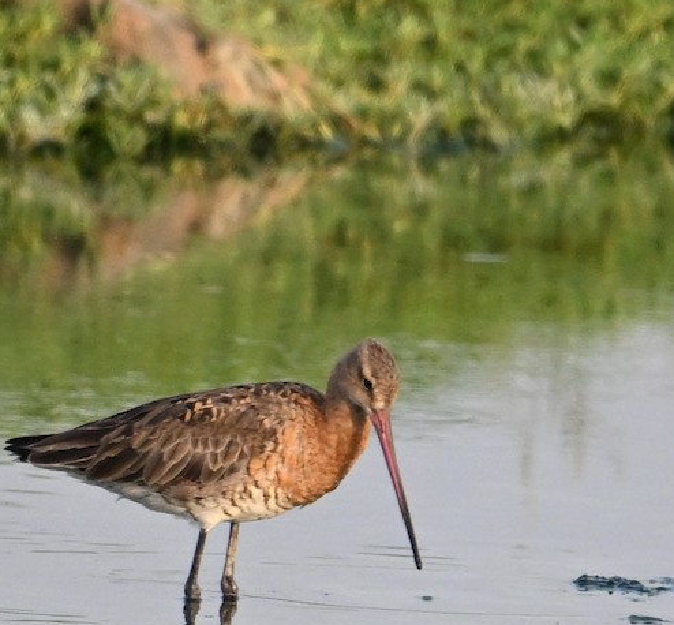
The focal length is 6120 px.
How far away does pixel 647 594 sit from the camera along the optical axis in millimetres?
22270

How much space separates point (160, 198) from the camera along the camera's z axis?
45018 mm

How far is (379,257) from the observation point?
130 ft

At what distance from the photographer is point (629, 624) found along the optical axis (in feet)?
70.0

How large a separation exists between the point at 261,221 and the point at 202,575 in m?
19.8

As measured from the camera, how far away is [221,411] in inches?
886

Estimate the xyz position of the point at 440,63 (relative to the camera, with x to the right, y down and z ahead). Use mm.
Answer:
(926, -2240, 55157)

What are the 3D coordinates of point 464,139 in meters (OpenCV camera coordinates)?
(1.11, -1.50, 53.30)

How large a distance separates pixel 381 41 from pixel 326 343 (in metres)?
22.0

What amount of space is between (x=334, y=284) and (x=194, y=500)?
1512 cm

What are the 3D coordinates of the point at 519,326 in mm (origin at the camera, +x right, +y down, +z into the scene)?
(1041, 82, 35000)

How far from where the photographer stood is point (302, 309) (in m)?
35.3

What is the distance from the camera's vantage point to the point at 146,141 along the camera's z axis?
4953cm

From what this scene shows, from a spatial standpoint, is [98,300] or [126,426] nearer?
[126,426]

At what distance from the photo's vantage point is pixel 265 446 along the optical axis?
22212 millimetres

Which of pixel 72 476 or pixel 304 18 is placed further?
pixel 304 18

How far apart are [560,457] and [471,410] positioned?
2.36m

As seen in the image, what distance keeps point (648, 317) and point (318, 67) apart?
17276 mm

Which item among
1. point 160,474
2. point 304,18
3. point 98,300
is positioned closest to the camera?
point 160,474

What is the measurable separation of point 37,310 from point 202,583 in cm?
1186

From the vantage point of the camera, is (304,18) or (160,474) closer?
(160,474)

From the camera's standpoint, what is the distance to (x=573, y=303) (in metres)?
36.8

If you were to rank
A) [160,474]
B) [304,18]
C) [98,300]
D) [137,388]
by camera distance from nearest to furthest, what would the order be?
[160,474], [137,388], [98,300], [304,18]
